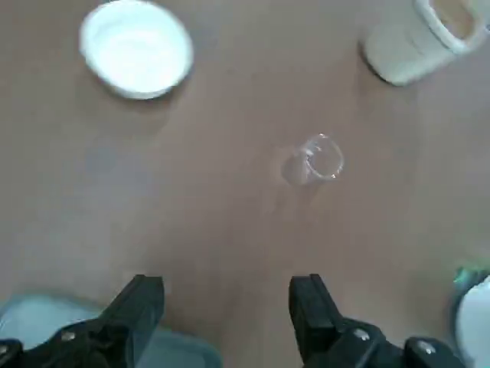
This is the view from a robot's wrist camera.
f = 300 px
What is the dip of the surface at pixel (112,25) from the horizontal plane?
around 74°
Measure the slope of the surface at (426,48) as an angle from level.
around 86°
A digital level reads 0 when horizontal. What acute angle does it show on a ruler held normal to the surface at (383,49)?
around 4°
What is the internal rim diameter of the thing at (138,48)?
around 113 millimetres
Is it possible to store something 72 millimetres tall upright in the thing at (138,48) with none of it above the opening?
no
